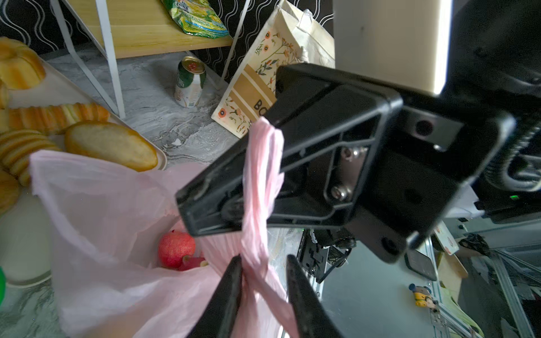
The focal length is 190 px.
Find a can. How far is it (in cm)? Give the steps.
Pixel: (190, 74)
Edges: (177, 80), (203, 83)
Size in the image = √((203 − 177)² + (83 − 80)²) = 26 px
Actual size ≈ 6.1 cm
Depth = focal length × actual size ÷ size in the image = 190 × 6.1 ÷ 26 = 44.6 cm
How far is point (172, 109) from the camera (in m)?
0.502
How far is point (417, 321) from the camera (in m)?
0.559
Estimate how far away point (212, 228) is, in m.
0.075
